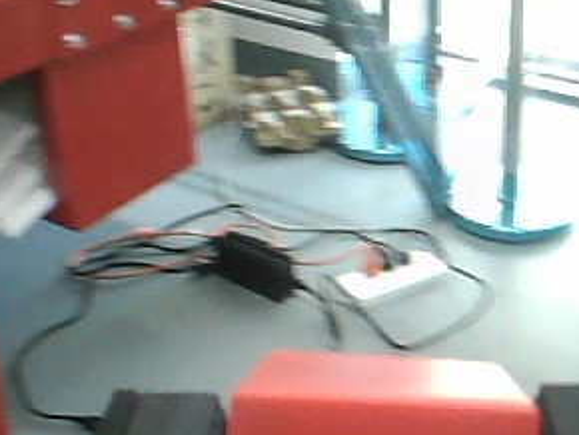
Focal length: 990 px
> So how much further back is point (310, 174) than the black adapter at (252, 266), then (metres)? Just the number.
0.42
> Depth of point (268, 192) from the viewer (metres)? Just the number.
2.33
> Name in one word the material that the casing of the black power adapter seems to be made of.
Plastic
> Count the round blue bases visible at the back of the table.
Two round bases
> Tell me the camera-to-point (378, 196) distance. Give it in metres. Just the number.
2.32
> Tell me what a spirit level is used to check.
Whether a surface is level or plumb
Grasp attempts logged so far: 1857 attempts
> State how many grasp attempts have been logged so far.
So far, 1857 grasp attempts have been logged.
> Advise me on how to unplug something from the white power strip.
Grip the plug, not the cord
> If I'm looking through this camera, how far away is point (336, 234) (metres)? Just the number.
2.13
